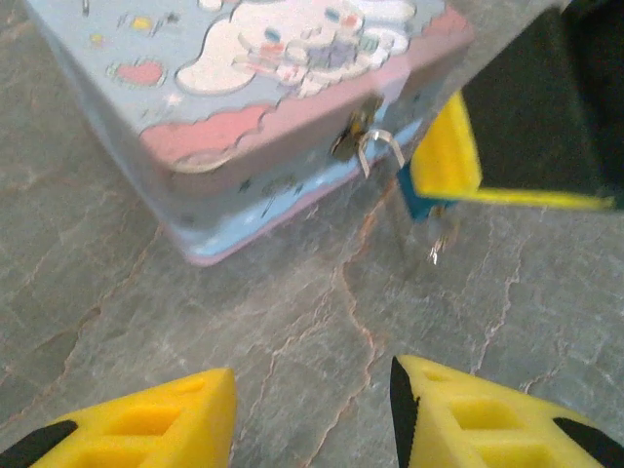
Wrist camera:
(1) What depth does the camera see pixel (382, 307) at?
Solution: 7.4 in, roughly.
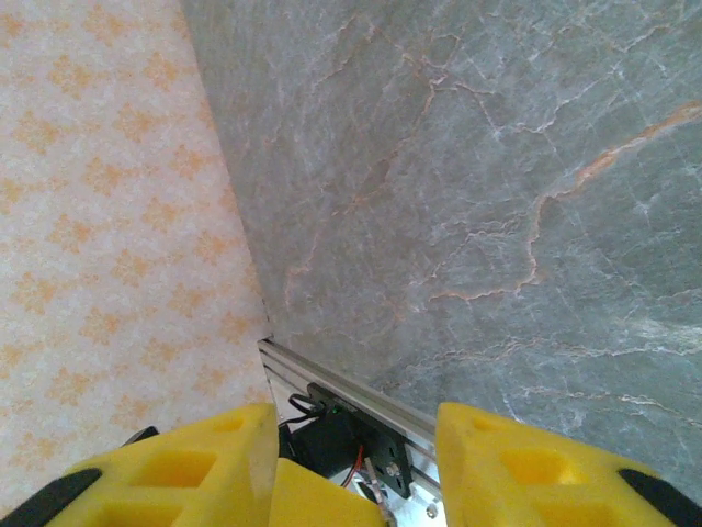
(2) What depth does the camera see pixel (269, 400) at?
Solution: 30.4 in, roughly.
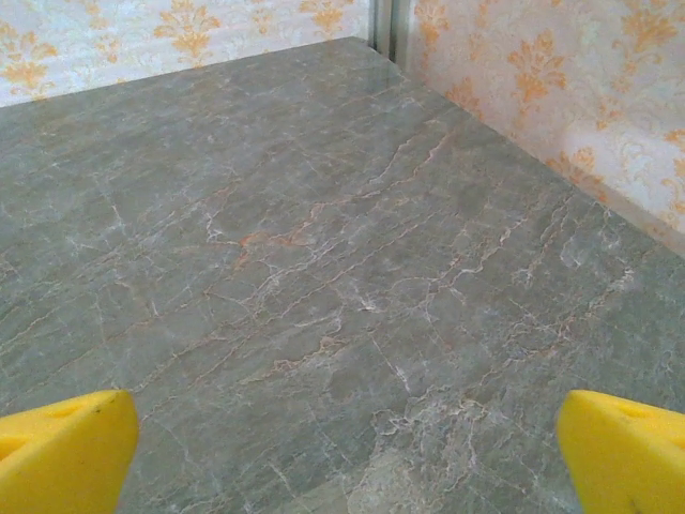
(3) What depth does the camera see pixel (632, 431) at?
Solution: 2.8 in, roughly.
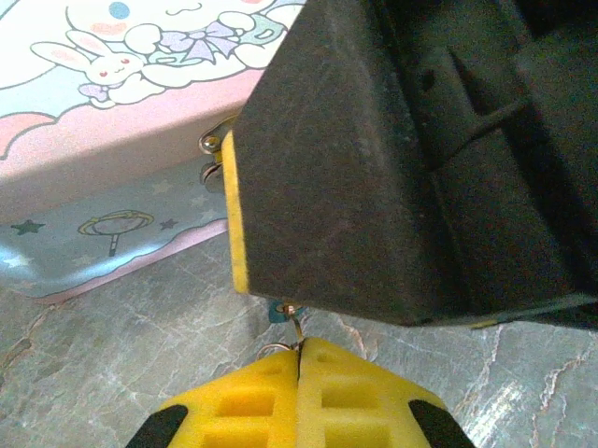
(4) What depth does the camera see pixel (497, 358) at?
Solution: 5.7 in, roughly.
